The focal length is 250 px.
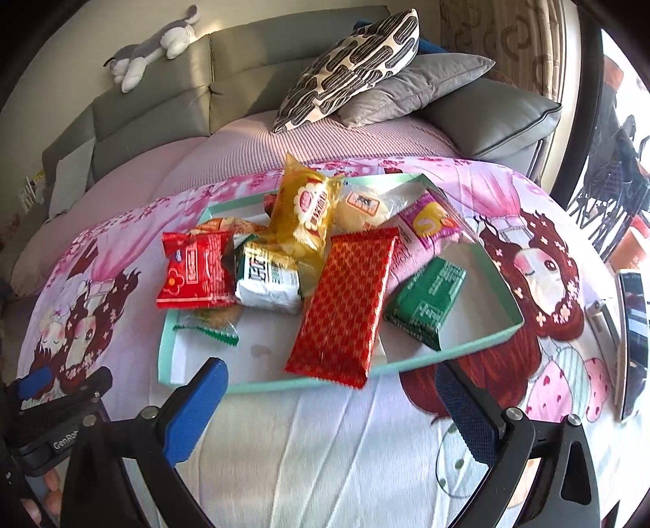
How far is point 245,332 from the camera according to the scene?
206 millimetres

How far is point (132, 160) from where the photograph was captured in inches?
28.68

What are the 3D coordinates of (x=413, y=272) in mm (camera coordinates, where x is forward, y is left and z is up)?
(190, -66, 11)

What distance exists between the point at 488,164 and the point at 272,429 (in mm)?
526

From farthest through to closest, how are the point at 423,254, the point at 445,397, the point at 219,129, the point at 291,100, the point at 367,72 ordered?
the point at 219,129, the point at 291,100, the point at 367,72, the point at 423,254, the point at 445,397

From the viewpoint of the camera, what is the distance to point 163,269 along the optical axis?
269 mm

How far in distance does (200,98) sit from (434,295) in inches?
44.33

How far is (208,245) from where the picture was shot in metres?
0.191

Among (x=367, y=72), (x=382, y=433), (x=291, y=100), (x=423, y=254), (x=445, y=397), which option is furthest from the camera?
(x=291, y=100)

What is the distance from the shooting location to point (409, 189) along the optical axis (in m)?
0.302

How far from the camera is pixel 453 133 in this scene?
424 mm

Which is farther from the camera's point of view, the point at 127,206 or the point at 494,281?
the point at 127,206

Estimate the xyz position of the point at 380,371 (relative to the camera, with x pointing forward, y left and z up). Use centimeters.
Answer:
(15.5, -3.3, -5.5)

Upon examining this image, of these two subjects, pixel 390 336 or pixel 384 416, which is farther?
pixel 390 336

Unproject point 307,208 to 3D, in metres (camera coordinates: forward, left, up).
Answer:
(0.188, 0.017, 0.061)

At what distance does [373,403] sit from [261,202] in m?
0.264

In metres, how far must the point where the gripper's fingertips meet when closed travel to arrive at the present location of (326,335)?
0.033

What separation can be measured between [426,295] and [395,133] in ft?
1.402

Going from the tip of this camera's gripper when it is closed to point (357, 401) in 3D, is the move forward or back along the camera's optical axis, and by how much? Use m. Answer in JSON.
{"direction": "forward", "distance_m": 0.034}

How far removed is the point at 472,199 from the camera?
296 millimetres

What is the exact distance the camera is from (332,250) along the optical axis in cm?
20.3

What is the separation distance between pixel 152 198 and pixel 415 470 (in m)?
0.679

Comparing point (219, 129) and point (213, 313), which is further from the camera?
point (219, 129)

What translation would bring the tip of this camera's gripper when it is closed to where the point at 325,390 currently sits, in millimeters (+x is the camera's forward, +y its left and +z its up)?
(41, 4, -39)

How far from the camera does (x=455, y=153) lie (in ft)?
1.390

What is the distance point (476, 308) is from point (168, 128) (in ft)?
3.904

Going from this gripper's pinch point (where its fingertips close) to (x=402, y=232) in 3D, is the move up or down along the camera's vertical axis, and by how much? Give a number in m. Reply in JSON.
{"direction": "up", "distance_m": 0.078}
